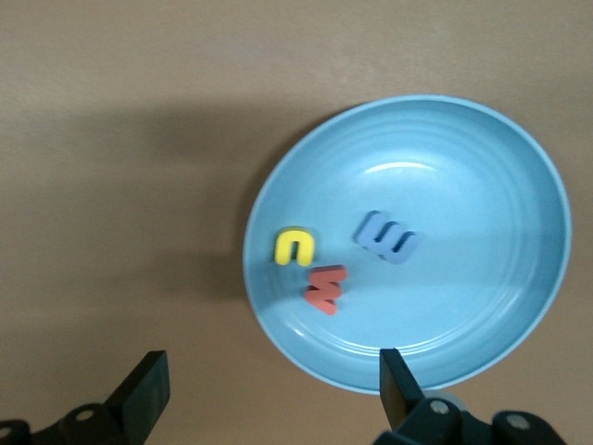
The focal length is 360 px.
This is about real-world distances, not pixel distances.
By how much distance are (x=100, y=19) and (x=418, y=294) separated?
0.257 meters

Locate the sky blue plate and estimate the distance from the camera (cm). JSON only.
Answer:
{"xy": [481, 306], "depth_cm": 24.5}

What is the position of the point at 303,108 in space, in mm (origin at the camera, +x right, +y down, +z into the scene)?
(3, -69, 213)

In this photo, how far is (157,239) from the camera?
9.33 inches

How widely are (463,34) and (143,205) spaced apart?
0.716ft

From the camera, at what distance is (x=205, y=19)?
19.9 centimetres

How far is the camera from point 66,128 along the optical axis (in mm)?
215

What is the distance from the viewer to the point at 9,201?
22.8cm

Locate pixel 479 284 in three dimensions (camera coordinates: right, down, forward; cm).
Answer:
(12.3, 4.1, 24.2)

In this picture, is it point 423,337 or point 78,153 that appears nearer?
point 78,153

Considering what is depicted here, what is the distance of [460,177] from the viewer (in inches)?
8.74

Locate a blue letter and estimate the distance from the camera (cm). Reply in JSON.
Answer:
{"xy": [387, 236], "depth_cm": 22.7}

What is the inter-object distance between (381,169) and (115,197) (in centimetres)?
16.9

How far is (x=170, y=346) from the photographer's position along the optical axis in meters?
0.262

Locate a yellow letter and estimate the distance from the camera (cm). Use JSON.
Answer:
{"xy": [295, 234], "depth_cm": 22.6}

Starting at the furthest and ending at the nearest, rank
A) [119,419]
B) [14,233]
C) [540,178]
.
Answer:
1. [14,233]
2. [540,178]
3. [119,419]

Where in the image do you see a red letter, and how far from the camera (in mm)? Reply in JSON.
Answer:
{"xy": [326, 288], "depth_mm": 240}

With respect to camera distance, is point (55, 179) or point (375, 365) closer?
point (55, 179)

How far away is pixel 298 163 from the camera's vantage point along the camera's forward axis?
207 mm

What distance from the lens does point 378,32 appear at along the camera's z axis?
0.202m
